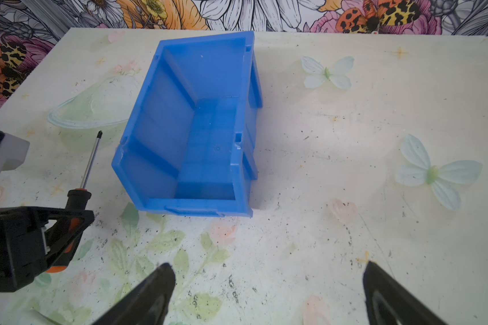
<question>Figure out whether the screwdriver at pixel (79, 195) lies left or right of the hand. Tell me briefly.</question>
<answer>The screwdriver at pixel (79, 195)? left.</answer>
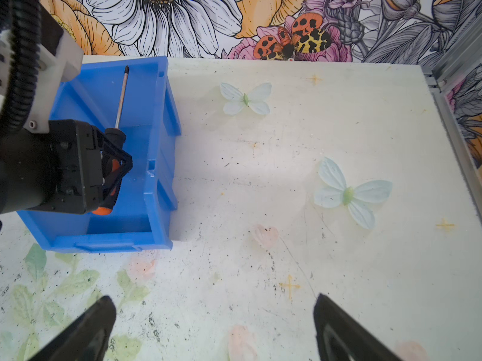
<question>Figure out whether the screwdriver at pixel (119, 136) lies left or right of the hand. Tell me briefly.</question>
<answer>The screwdriver at pixel (119, 136)? left.</answer>
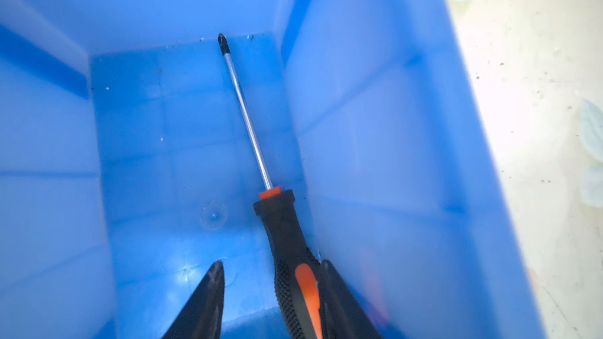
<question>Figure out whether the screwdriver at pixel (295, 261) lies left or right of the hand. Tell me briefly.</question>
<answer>The screwdriver at pixel (295, 261)? right.</answer>
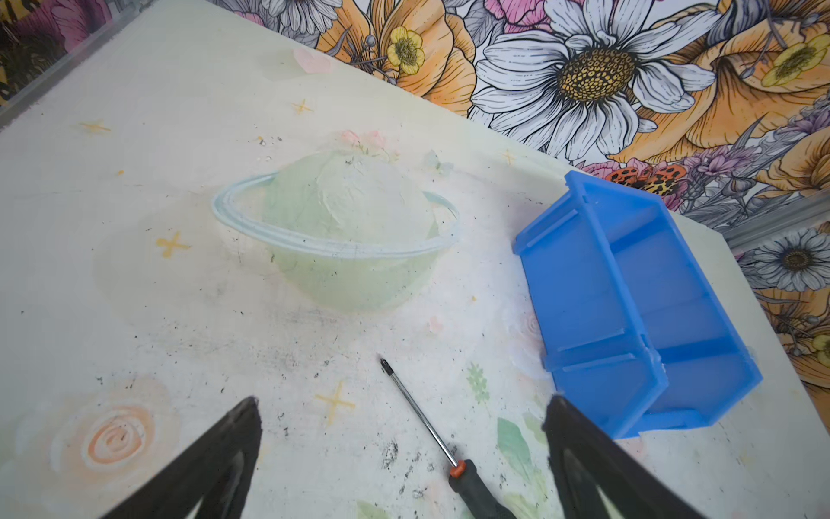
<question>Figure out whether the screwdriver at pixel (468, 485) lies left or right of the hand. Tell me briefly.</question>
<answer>The screwdriver at pixel (468, 485)? right.</answer>
